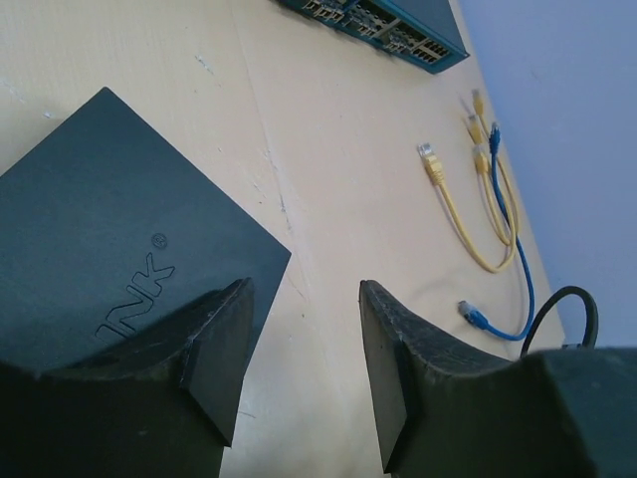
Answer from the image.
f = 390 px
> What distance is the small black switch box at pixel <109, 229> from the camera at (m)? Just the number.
0.119
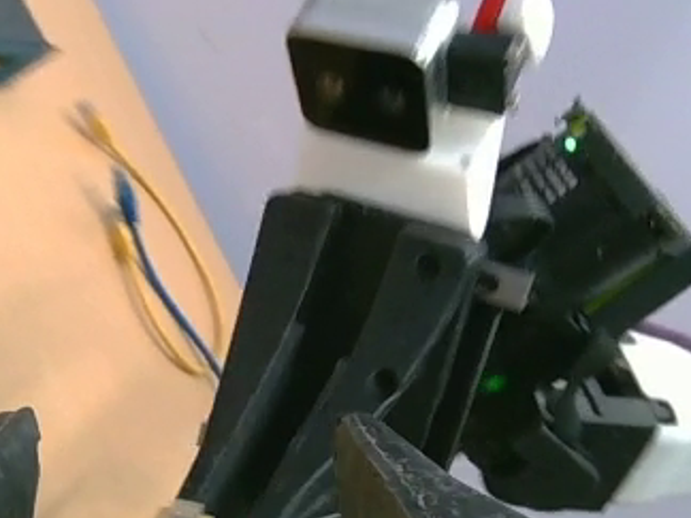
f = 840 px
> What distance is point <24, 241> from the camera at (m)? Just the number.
0.473
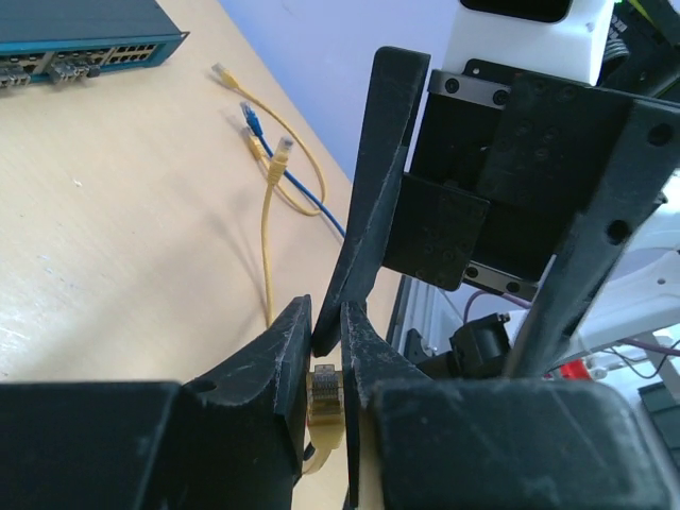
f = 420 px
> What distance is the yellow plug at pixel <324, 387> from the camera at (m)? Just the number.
0.123
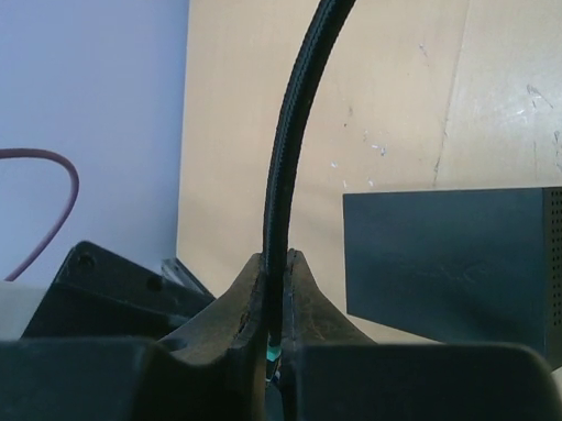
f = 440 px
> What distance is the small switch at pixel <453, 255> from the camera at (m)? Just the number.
0.267
